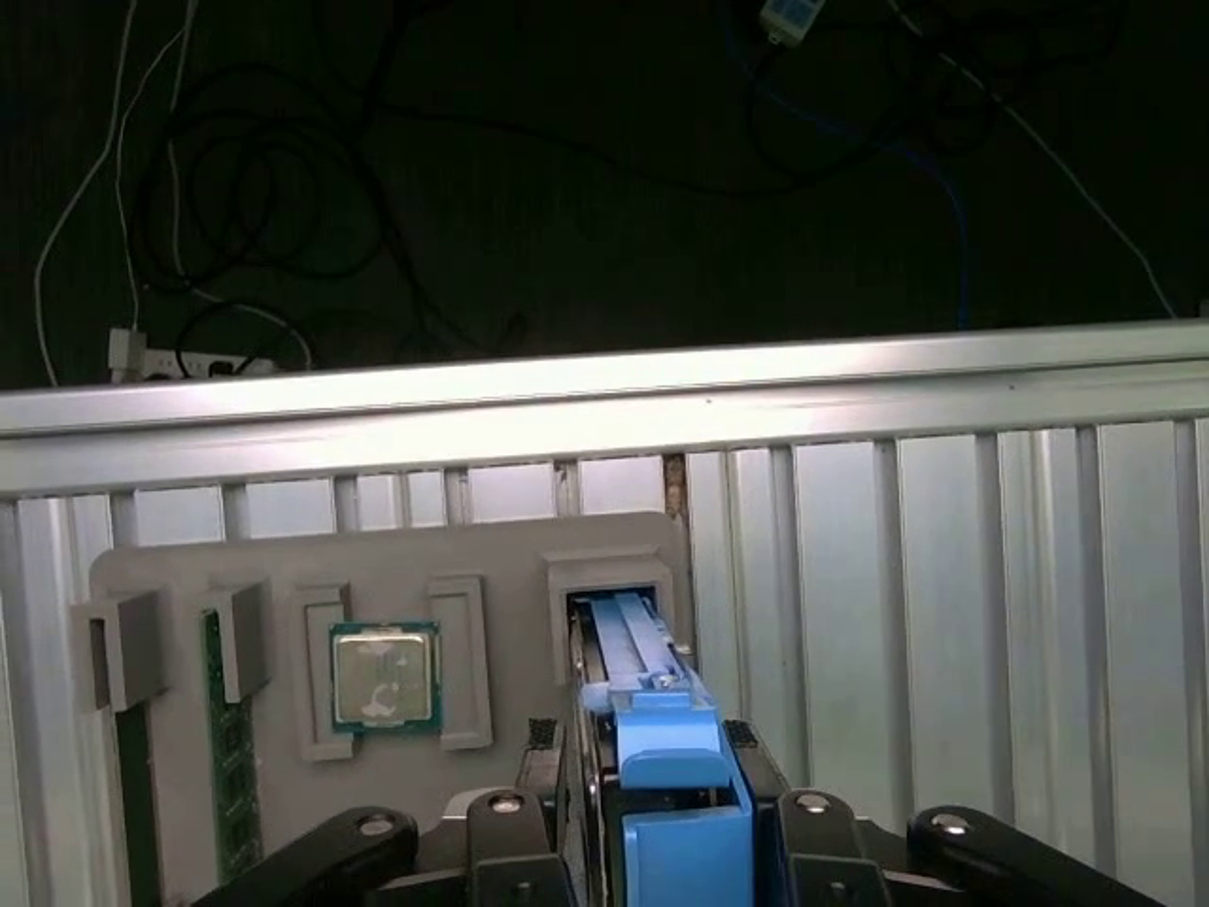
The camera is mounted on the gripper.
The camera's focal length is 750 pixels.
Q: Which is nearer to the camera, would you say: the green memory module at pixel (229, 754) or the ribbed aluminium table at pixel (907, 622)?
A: The green memory module
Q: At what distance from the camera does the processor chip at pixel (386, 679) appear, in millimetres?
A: 251 millimetres
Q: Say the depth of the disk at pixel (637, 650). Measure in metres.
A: 0.177 metres
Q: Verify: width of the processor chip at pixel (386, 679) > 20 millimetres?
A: Yes
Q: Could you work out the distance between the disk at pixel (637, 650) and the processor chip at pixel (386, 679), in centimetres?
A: 11.3 centimetres
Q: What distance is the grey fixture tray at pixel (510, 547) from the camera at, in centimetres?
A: 26.5 centimetres
